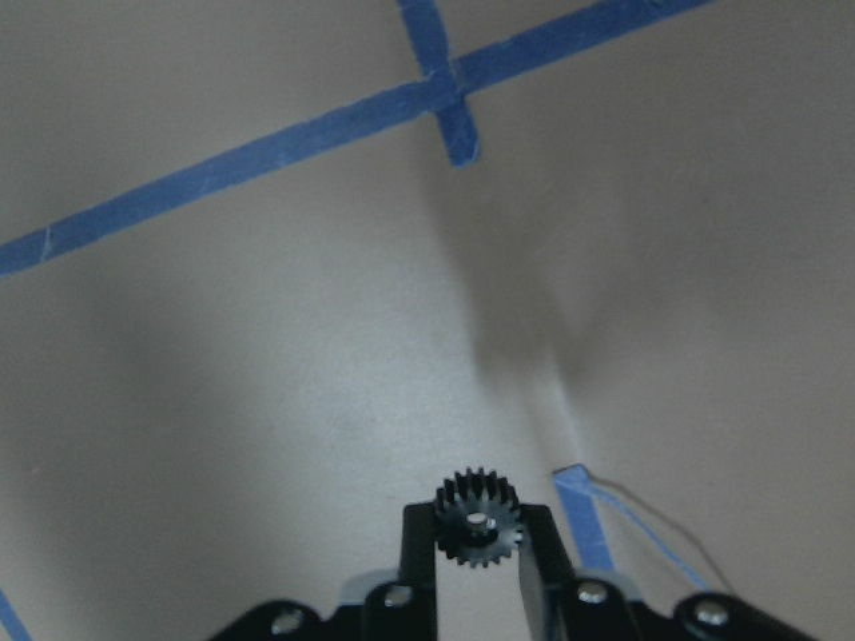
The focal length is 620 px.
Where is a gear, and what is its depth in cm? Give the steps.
Position in the image: (476, 506)
Edge pixels: (474, 474), (482, 564)
Size in pixels = √((482 - 474)² + (564 - 474)²) = 90 px
Real size ≈ 2.1 cm
Depth = focal length × real size / size in pixels = 620 × 2.1 / 90 = 14.5 cm
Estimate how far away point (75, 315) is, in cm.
21.0
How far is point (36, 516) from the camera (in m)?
0.239
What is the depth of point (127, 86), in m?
0.185
